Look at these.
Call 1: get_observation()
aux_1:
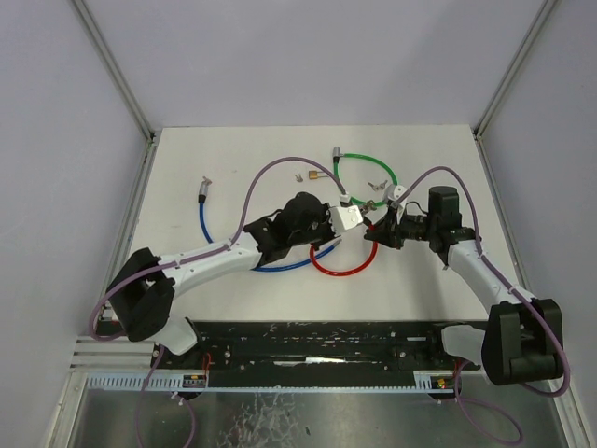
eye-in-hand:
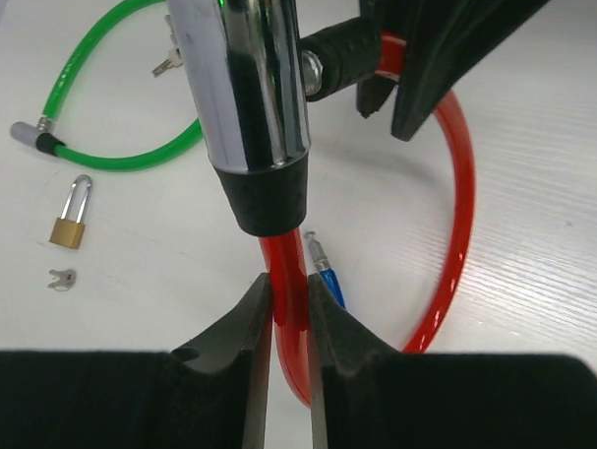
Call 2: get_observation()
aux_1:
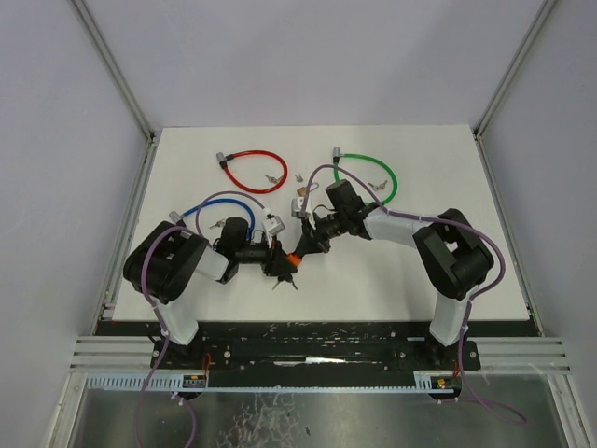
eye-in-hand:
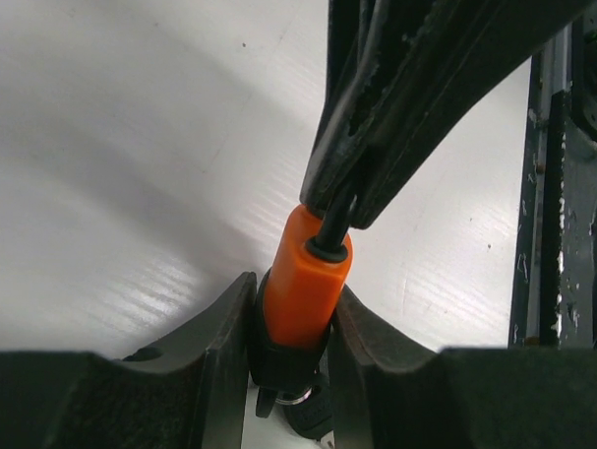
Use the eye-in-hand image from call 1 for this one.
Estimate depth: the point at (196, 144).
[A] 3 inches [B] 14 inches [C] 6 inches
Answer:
[B] 14 inches
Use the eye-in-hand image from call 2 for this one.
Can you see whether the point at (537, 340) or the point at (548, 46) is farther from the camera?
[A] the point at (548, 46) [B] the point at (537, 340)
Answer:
[A] the point at (548, 46)
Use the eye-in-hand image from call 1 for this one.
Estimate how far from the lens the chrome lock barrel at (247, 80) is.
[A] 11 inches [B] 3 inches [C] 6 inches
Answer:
[B] 3 inches
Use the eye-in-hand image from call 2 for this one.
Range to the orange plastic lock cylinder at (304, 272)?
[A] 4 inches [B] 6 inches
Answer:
[A] 4 inches
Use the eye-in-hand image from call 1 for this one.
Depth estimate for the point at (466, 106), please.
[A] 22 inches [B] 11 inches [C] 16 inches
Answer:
[B] 11 inches
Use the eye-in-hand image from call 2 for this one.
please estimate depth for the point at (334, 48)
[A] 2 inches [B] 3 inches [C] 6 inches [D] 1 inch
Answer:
[B] 3 inches
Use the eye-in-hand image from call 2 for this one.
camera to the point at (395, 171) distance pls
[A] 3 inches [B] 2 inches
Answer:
[A] 3 inches
